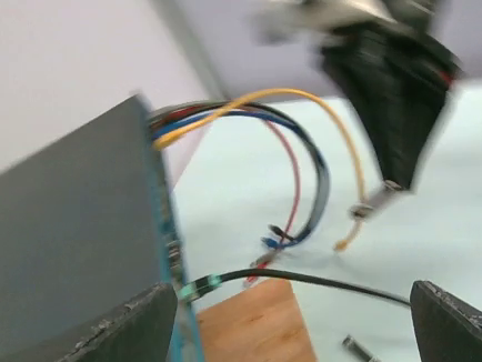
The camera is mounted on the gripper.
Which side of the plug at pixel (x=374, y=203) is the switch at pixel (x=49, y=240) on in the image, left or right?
left
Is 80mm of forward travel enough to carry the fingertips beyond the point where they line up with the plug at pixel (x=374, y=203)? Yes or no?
no
